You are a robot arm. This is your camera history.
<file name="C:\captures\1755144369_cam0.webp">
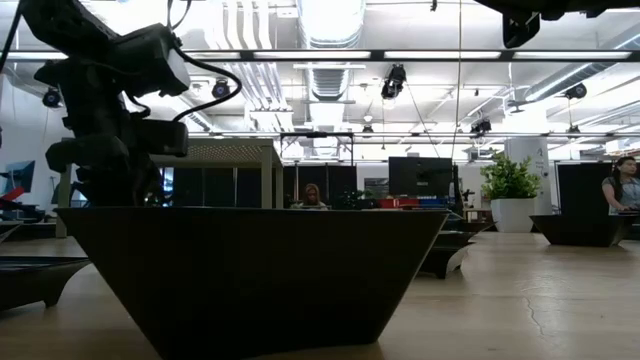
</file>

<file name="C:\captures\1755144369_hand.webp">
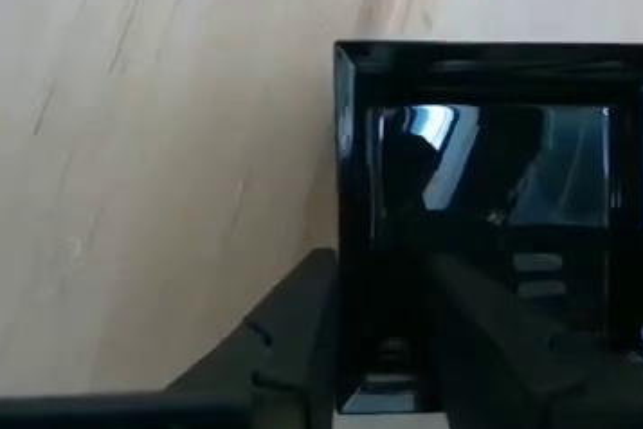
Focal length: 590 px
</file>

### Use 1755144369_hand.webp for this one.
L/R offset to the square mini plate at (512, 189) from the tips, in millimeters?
20 mm to the right to line up with the square mini plate at (512, 189).

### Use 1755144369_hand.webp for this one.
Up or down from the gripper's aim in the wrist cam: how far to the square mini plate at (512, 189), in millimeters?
That's 19 mm up, gripper frame.

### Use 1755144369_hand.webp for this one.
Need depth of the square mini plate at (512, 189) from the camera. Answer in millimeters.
Looks like 101 mm.

